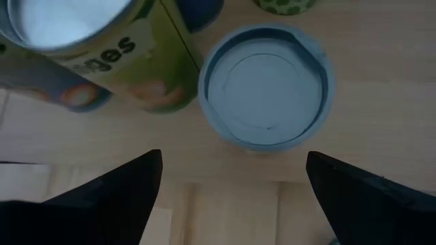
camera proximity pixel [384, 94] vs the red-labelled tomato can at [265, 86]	red-labelled tomato can at [265, 86]
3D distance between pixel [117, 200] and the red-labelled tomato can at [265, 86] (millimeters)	82
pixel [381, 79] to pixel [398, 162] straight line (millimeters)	60
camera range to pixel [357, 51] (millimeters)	166
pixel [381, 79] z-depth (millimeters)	160
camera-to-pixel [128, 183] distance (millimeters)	72
